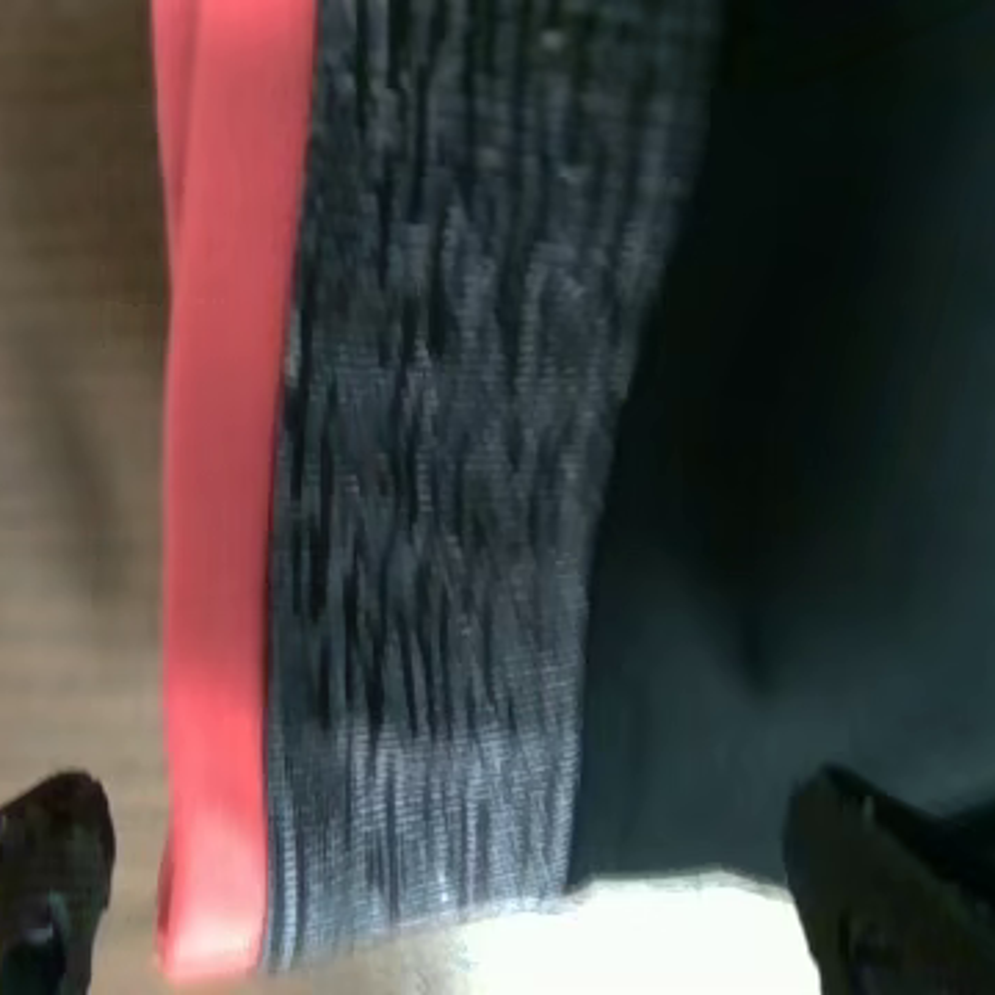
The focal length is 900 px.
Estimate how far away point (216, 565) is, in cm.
10.3
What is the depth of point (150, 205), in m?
0.100
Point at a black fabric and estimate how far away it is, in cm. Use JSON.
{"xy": [504, 111], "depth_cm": 9.1}
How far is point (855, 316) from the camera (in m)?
0.101
